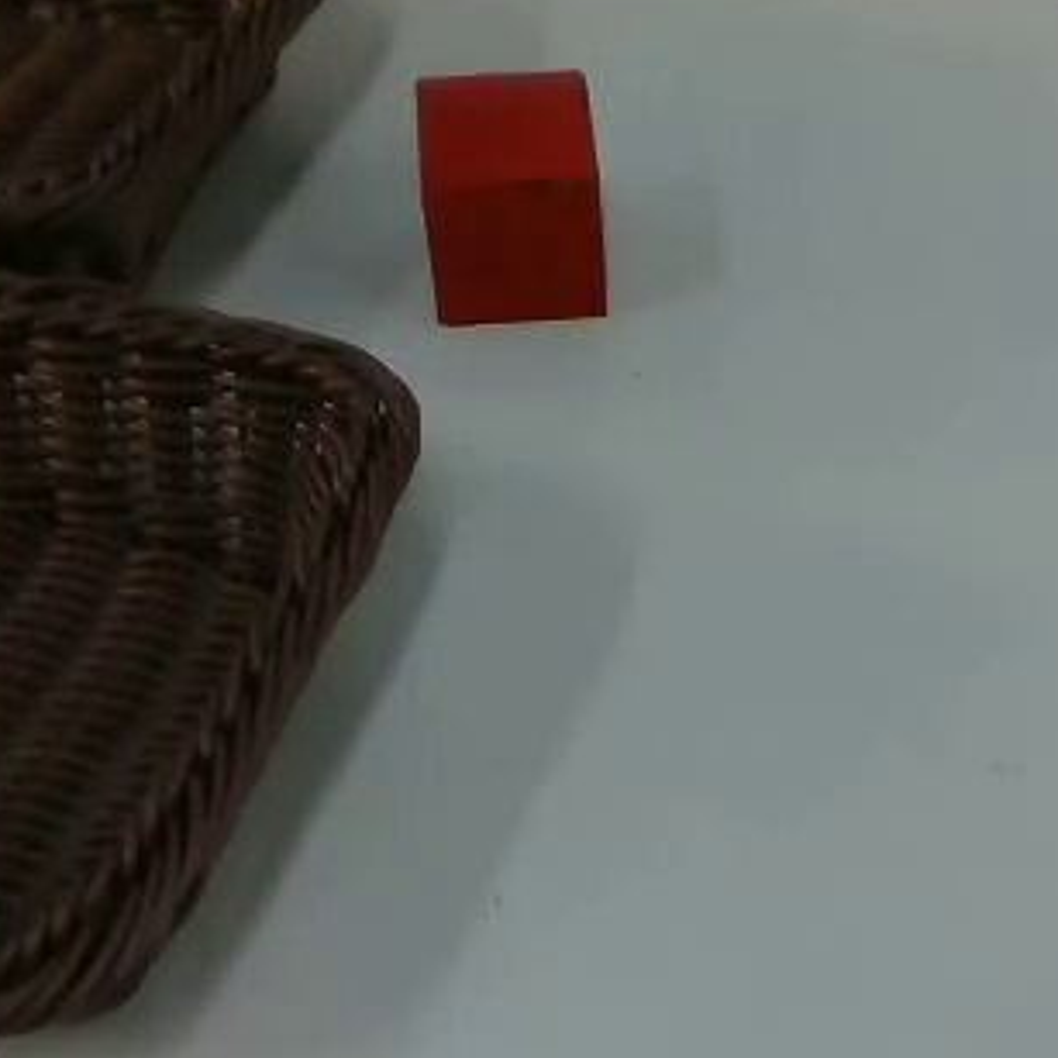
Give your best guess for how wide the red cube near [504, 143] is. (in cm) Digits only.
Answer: 4.7
